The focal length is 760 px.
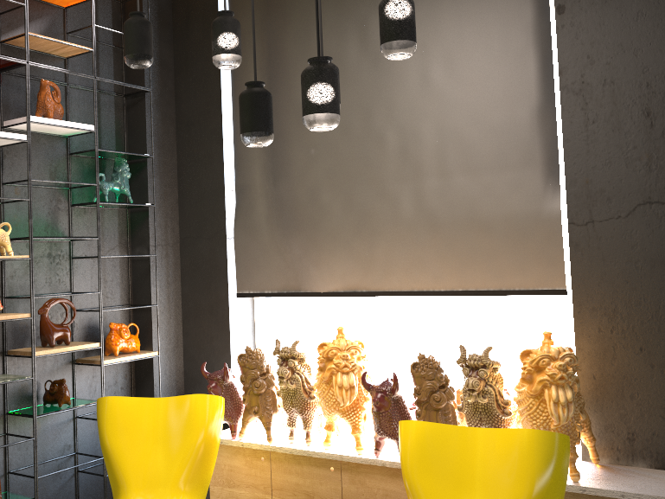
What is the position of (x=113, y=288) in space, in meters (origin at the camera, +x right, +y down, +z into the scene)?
(-1.48, 0.26, 5.13)

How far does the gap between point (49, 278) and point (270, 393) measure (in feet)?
5.21

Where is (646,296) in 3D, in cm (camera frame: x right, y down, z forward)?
(144, 21, 362)

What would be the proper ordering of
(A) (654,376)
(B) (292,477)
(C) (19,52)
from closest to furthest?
(A) (654,376), (B) (292,477), (C) (19,52)

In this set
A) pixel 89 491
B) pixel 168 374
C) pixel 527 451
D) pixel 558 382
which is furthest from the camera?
pixel 168 374

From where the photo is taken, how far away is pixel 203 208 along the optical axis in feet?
17.4

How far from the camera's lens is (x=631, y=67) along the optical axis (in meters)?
3.63

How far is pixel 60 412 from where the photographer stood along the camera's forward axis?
4402 mm

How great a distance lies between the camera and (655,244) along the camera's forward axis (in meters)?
3.59

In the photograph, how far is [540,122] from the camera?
4083 mm

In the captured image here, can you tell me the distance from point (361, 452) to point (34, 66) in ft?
9.31

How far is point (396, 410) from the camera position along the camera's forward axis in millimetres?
3819

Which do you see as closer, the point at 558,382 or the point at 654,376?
the point at 558,382

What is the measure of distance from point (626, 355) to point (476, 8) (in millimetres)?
2004

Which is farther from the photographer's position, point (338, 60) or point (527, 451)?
point (338, 60)

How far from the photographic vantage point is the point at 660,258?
141 inches

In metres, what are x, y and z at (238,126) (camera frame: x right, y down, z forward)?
(-0.64, -0.84, 5.15)

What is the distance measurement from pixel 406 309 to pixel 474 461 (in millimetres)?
1898

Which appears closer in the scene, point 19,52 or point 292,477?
point 292,477

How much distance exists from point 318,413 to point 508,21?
2.43 meters

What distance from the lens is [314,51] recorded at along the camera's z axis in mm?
4798

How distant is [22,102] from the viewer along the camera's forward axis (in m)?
4.56

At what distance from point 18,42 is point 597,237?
3450 mm
